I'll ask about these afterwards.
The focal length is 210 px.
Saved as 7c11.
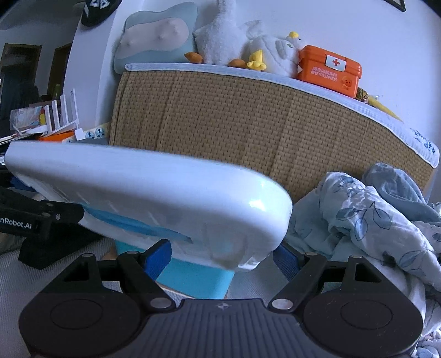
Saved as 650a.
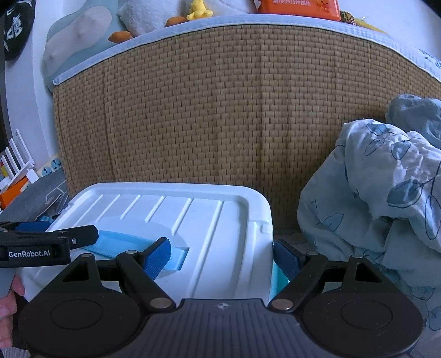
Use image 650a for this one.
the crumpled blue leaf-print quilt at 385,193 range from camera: 5.8in.
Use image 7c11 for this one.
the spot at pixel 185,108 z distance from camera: 20.5in.
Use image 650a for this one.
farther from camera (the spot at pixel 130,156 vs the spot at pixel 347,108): The spot at pixel 130,156.
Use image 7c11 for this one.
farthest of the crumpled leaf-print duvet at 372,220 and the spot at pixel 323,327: The crumpled leaf-print duvet at 372,220.
